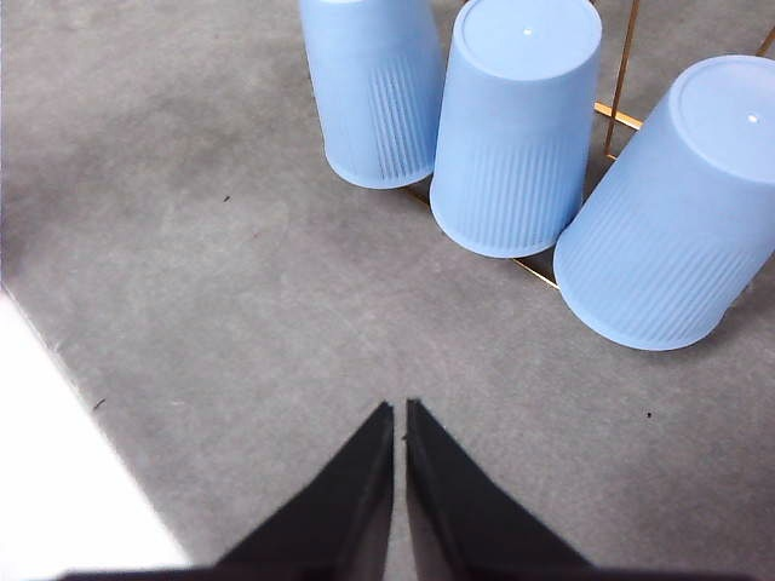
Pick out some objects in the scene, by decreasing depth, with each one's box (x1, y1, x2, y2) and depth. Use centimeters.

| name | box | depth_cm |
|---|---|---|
| gold wire rack | [406, 0, 775, 289] | 32.4 |
| light blue cup | [299, 0, 443, 189] | 25.6 |
| light blue cup | [431, 0, 602, 258] | 21.3 |
| light blue cup | [555, 56, 775, 350] | 18.7 |

